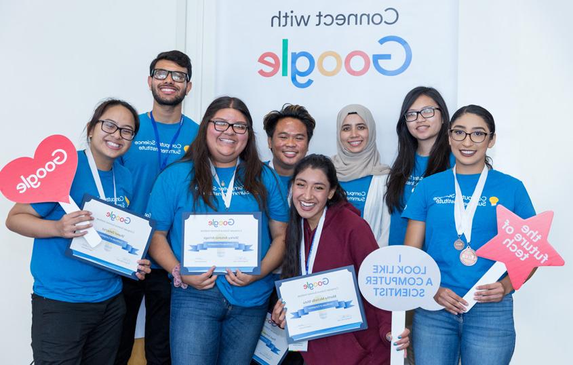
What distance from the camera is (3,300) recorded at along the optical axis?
14.0 feet

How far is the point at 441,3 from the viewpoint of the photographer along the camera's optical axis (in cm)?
396

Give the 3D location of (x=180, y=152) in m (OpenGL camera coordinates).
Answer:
(-0.66, 0.18, -3.26)

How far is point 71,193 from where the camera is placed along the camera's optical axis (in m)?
2.47

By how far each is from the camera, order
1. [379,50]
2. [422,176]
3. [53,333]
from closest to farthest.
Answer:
[53,333] < [422,176] < [379,50]

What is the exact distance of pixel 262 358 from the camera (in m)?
2.89

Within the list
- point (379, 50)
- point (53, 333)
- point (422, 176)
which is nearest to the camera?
point (53, 333)

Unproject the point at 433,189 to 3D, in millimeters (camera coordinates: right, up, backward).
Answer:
(708, -34, -2545)

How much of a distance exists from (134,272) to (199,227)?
1.29ft

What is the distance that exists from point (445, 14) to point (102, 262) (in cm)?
301

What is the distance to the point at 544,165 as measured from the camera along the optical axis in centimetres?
357

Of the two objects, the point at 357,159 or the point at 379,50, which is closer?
the point at 357,159

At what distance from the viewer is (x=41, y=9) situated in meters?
4.33

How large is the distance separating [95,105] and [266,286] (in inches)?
94.9

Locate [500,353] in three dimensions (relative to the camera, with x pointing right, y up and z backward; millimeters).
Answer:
(936, -748, -2312)

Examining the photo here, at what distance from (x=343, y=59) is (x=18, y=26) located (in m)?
2.67

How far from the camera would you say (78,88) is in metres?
4.28

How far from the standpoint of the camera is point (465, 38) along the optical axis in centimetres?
371

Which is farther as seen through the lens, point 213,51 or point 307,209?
point 213,51

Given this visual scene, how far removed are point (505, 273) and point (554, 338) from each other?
155 centimetres

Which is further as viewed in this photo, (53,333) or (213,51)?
(213,51)

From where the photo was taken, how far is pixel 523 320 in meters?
3.59

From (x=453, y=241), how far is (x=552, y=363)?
180 centimetres
